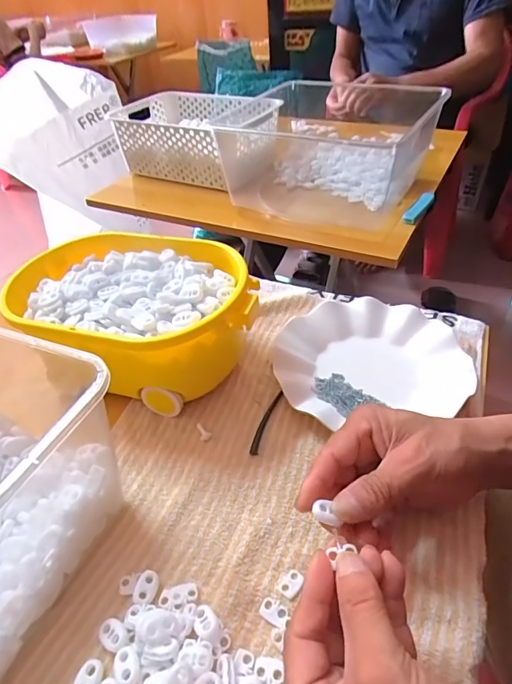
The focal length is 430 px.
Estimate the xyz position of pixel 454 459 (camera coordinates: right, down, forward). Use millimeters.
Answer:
(131, 78, 287)

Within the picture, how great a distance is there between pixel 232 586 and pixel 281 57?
1.943 m

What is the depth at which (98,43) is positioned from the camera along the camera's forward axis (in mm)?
2267

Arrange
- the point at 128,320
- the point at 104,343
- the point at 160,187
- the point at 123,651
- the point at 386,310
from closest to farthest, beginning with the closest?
the point at 123,651 < the point at 104,343 < the point at 128,320 < the point at 386,310 < the point at 160,187

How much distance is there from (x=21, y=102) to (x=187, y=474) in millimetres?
1283

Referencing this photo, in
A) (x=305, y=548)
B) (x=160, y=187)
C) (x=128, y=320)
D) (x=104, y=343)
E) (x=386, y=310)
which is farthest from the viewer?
(x=160, y=187)

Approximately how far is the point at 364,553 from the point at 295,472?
4.86 inches

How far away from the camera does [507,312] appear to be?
128.6cm

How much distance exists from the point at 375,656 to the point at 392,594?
59 millimetres

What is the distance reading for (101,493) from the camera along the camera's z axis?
0.307m

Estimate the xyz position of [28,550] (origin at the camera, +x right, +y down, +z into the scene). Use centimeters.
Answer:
(-15.1, 13.8, 28.8)

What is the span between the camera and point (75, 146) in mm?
1208

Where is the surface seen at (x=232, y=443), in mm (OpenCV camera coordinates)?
(-21, 91, 391)

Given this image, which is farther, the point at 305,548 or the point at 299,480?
the point at 299,480

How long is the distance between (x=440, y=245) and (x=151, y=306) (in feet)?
4.395

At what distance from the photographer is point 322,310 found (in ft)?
1.603

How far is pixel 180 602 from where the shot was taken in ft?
0.966

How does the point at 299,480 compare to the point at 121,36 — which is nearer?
the point at 299,480

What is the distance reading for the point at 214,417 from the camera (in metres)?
0.416

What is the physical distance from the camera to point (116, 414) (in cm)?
42.1

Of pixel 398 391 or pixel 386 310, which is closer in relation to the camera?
pixel 398 391

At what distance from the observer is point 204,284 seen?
419mm

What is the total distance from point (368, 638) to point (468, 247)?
60.79 inches
